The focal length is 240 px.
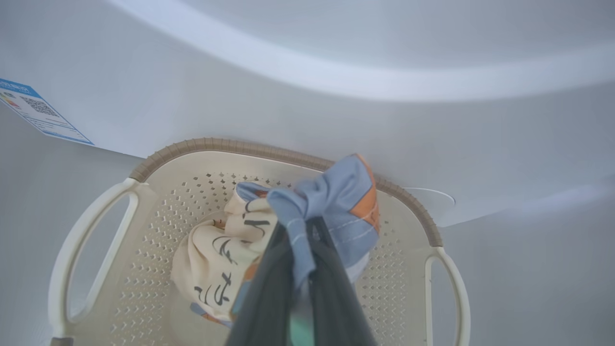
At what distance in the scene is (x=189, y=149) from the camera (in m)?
0.237

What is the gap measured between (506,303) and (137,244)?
0.577 meters

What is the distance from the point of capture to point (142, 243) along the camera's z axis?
0.771ft

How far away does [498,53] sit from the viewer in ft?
0.461

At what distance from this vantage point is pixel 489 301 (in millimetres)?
401

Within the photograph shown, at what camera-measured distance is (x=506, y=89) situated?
0.149m

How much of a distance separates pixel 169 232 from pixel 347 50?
24.9 cm

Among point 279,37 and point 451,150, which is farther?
point 451,150

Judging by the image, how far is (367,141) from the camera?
0.221m

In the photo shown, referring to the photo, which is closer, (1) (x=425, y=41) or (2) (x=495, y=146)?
(1) (x=425, y=41)

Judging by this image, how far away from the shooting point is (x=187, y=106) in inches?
8.27

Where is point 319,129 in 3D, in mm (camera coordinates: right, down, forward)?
(12, -50, 215)

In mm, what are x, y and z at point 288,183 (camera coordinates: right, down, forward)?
(-22, -1, 275)

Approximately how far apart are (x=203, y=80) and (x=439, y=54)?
16.8cm

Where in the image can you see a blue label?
(38, 113)

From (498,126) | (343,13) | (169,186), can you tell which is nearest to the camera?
(343,13)

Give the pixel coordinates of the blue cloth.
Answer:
[337,201]

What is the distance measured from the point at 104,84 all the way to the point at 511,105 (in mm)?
320

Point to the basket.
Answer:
(159, 201)

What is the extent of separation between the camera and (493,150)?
0.203 m
